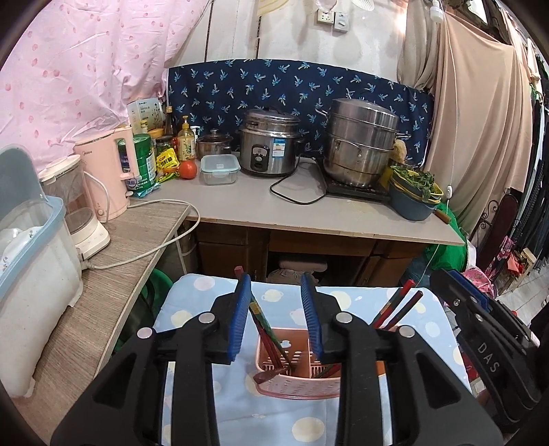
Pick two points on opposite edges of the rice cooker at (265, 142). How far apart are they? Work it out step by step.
True span ≈ 24.5 cm
Edge pixels: (240, 142), (300, 143)
Span in pixels = √((300 - 240)² + (143 - 142)²) = 60 px
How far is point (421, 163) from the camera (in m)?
0.908
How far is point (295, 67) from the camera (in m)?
0.807
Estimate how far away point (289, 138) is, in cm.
78.0
